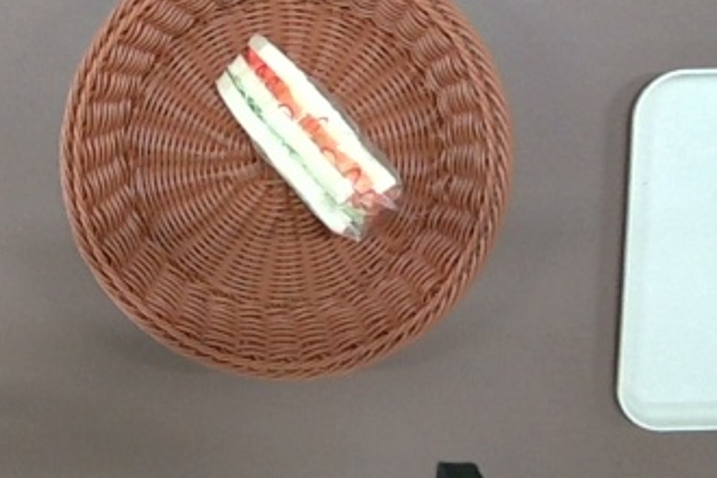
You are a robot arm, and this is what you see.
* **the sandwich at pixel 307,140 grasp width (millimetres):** 52
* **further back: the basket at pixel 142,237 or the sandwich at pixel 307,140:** basket
